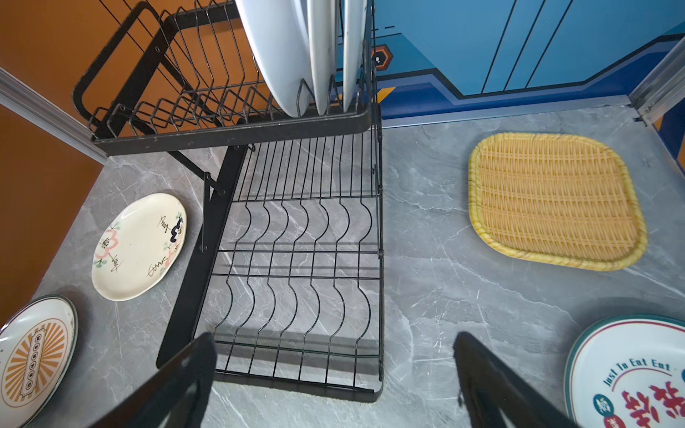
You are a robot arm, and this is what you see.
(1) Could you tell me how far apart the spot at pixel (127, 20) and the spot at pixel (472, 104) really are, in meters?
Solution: approx. 0.543 meters
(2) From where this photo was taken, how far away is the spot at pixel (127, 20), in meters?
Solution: approx. 0.264 meters
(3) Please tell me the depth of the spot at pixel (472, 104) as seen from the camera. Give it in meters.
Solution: approx. 0.474 meters
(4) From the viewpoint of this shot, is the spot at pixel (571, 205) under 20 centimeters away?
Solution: nope
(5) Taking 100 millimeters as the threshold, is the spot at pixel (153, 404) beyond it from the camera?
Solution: nope
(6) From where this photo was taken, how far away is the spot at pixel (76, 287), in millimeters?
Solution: approx. 474 millimeters
